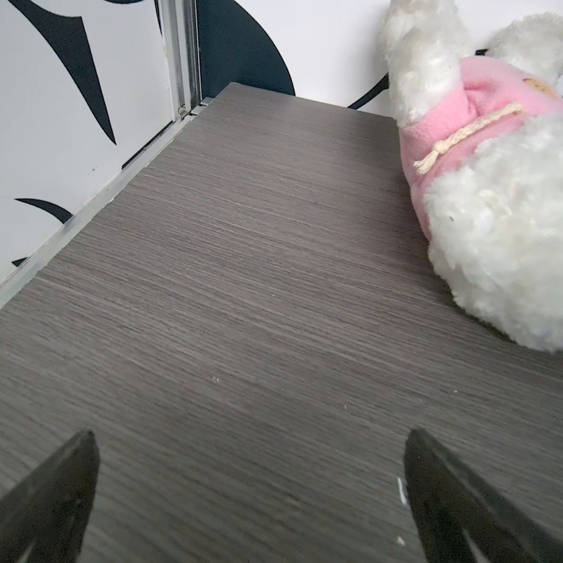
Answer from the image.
<question>After going 40 cm forward, am I still short of the pink shirt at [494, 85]?</question>
<answer>no</answer>
<question>what sideways move puts the gripper in line with the pink shirt in cm? Number only. Count left as positive.</question>
<answer>-16.2</answer>
<question>Based on the wrist camera, what up or down move of the end effector aligns it with the pink shirt in cm? Number only. Positive means down.</question>
<answer>-9.7</answer>
